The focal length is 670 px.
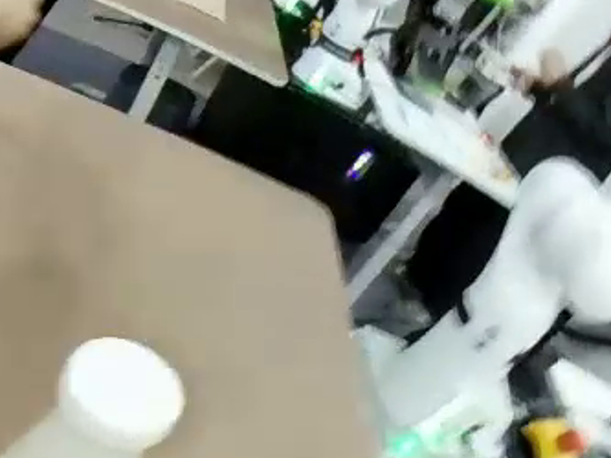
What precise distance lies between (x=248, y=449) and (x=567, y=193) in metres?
0.480

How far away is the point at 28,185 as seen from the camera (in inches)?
24.33

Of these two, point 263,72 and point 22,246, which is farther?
point 263,72

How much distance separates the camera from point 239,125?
8.258ft

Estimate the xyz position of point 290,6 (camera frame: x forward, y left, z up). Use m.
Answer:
(2.425, 0.036, 0.842)

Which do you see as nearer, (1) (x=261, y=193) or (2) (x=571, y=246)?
(2) (x=571, y=246)

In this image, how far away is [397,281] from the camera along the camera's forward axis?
109.52 inches

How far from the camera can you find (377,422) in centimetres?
84.1

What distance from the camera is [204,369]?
21.85 inches

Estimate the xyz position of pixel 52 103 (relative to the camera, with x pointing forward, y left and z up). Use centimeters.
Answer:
(76.9, 30.5, 16.1)

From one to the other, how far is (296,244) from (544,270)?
0.977 feet

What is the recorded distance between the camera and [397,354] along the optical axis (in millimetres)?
930

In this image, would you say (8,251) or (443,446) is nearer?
(8,251)

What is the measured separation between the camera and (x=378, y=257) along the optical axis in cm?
212.7

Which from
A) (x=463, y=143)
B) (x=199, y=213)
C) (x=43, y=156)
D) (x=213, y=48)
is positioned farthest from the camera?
(x=463, y=143)

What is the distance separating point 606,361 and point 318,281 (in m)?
2.566

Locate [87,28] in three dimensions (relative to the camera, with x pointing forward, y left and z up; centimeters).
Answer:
(326.4, 110.4, 108.2)

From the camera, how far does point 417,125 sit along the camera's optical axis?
1937mm

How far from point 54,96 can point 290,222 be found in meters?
0.340

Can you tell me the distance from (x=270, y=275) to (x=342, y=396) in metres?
0.164

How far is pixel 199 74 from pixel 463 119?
121.9 centimetres

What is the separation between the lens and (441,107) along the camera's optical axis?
2335 millimetres

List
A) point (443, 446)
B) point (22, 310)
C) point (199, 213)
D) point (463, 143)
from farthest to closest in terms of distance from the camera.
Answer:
point (463, 143), point (443, 446), point (199, 213), point (22, 310)
